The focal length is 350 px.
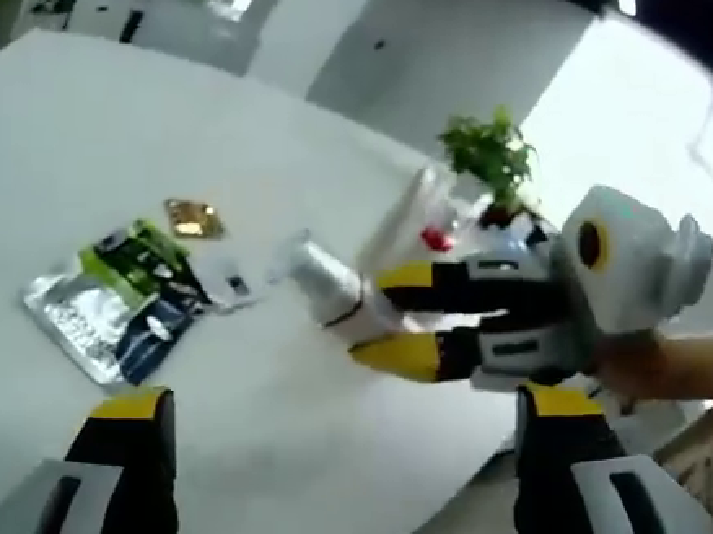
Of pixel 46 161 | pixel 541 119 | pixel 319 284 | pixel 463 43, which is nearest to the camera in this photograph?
pixel 319 284

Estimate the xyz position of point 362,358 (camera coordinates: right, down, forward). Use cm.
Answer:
(0.3, 5.0, 18.2)

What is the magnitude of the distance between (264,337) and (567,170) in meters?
2.43

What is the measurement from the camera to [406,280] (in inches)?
7.95

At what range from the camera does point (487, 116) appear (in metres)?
2.33

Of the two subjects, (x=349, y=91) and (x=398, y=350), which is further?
(x=349, y=91)

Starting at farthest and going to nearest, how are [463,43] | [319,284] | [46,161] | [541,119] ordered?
[463,43] > [541,119] > [46,161] > [319,284]

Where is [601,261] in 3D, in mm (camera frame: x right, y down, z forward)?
(115, -1, 132)

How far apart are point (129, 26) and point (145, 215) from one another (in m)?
2.08

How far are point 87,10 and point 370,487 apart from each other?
2394mm

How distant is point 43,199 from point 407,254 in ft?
1.17

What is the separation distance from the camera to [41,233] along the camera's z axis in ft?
0.66

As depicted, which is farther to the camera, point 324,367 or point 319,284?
point 324,367

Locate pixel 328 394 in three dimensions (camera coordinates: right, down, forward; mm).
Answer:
(-23, 107, 276)

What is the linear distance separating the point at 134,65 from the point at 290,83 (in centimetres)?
233.4

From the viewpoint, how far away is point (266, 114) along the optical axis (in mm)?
756

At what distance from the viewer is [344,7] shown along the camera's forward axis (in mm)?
2221

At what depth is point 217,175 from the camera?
17.01 inches

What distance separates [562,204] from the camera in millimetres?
2068

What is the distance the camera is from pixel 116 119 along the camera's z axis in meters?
0.38

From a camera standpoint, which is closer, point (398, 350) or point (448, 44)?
point (398, 350)

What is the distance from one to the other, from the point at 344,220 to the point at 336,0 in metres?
2.57

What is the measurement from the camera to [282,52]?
2328 millimetres
